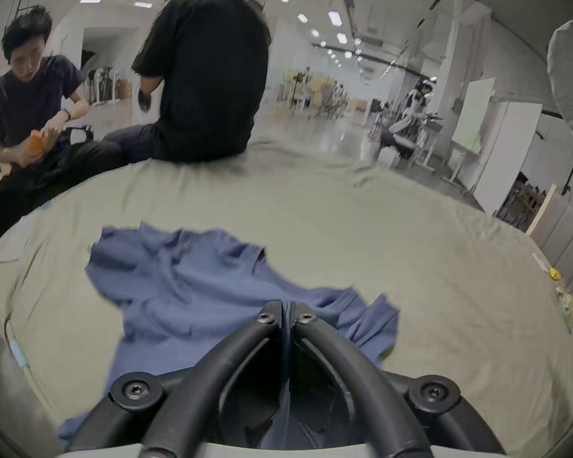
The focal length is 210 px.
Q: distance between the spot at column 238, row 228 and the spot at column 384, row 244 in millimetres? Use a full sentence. A string stretched from the spot at column 238, row 228 to the spot at column 384, row 244 would measure 319 mm.
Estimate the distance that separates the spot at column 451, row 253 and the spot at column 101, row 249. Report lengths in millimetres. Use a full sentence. From the spot at column 451, row 253 to the spot at column 101, row 249 it is 775 mm.
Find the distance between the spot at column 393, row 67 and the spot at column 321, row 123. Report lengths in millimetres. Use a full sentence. distance from the spot at column 393, row 67 to the spot at column 321, row 123 is roughly 3696 mm
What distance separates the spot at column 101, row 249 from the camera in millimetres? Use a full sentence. The camera depth at the spot at column 101, row 249 is 246 mm.
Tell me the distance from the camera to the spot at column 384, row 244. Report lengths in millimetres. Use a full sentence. The spot at column 384, row 244 lies at roughly 450 mm from the camera.
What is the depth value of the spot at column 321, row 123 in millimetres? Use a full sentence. The distance between the lens and the spot at column 321, row 123 is 4549 mm.
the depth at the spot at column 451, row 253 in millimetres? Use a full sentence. In this image, the depth of the spot at column 451, row 253 is roughly 471 mm.
